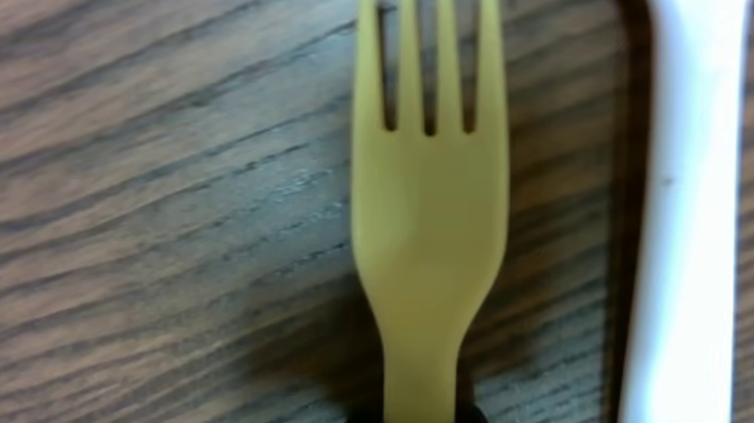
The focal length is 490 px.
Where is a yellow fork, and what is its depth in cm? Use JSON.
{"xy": [431, 179], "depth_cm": 8.1}
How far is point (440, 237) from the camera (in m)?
0.083
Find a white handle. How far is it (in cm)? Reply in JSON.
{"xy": [676, 393], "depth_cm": 8.9}
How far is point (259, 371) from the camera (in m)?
0.094
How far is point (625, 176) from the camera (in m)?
0.085
